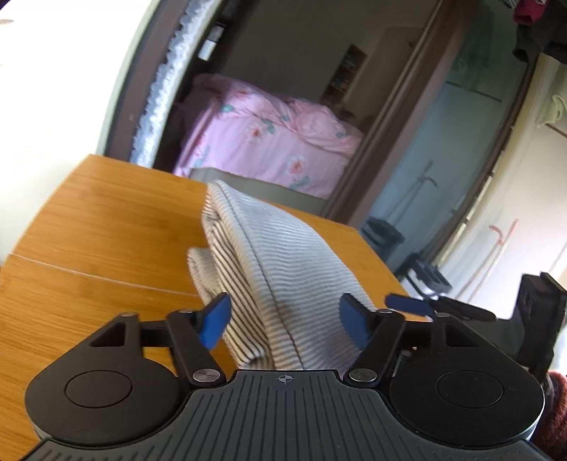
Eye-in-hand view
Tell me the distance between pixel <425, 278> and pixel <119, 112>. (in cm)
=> 128.2 centimetres
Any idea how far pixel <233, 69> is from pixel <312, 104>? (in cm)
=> 202.4 centimetres
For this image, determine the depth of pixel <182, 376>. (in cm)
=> 6.3 centimetres
